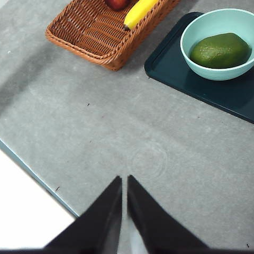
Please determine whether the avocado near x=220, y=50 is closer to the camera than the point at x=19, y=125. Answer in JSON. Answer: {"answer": true}
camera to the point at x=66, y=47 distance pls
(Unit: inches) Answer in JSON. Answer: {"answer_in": 17.4}
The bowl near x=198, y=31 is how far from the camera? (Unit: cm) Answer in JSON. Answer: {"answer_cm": 38.9}
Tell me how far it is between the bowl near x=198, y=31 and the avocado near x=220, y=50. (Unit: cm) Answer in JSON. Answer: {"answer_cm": 6.4}
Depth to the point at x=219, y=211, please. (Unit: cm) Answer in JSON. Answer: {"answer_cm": 30.4}
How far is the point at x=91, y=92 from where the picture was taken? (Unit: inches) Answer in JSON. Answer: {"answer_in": 17.8}
